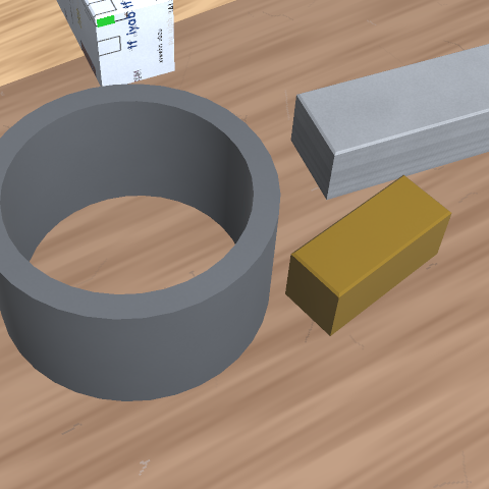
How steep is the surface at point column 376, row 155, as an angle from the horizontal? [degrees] 90
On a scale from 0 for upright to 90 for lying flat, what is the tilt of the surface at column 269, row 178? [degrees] 90
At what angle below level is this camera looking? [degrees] 53
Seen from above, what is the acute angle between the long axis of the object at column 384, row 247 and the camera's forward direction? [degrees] 45
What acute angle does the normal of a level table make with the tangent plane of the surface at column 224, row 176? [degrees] 0
